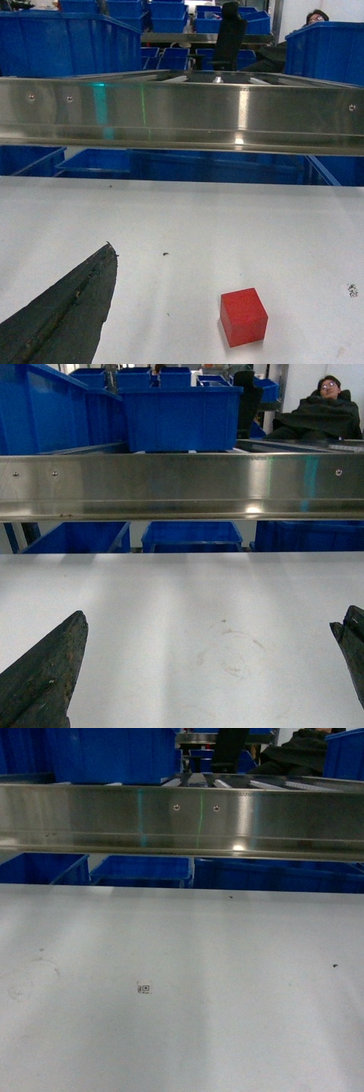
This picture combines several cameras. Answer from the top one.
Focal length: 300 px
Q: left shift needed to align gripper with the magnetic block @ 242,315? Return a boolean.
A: False
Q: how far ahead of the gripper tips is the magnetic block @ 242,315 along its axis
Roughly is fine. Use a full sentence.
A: Counting only the direction the gripper points, the magnetic block @ 242,315 is ahead of the jaw tips by 0.10 m.
